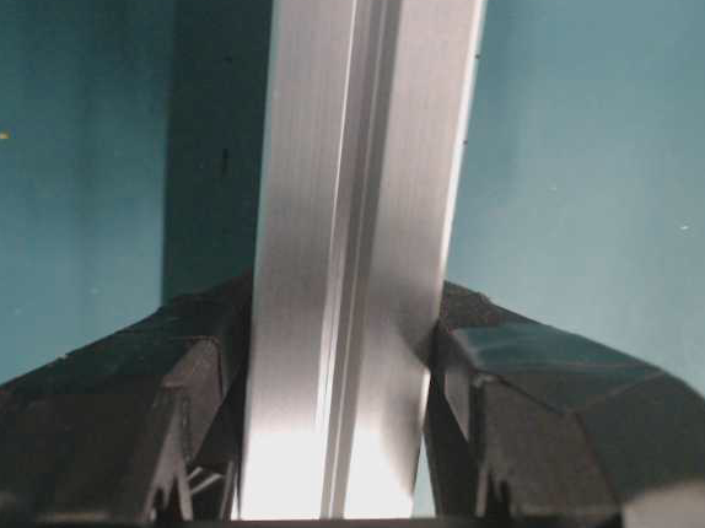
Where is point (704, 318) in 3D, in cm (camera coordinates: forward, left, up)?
(19.3, -8.6, -1.3)

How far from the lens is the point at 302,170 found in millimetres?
116

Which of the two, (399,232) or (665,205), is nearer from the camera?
(399,232)

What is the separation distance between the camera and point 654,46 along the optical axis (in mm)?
171

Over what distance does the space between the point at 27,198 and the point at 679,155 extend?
14.7 centimetres

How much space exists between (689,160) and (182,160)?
0.115m

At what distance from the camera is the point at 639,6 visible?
169 mm

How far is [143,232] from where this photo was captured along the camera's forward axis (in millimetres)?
176

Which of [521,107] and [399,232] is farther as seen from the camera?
[521,107]

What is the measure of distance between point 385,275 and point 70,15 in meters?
0.093

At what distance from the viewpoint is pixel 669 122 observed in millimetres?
176

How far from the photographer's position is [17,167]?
6.68 inches

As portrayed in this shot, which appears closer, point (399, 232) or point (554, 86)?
point (399, 232)

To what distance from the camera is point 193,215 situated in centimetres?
17.5

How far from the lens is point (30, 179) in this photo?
6.73 inches

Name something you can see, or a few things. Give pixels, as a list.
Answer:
- rail (350, 270)

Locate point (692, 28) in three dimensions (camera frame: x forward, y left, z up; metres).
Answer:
(0.170, -0.074, 0.051)

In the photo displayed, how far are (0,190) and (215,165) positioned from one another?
4.8 cm
